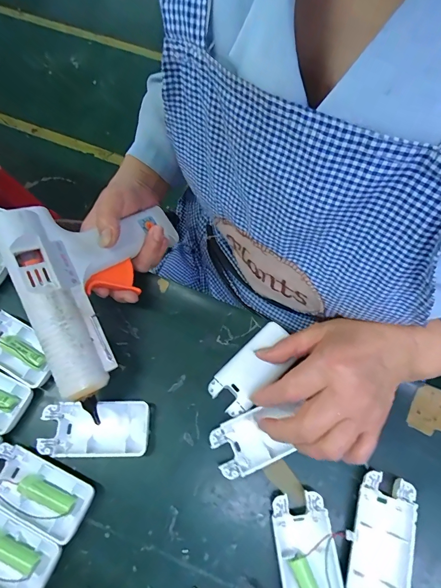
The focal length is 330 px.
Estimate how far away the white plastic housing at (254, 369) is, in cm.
31.4
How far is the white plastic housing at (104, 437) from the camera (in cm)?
30.1
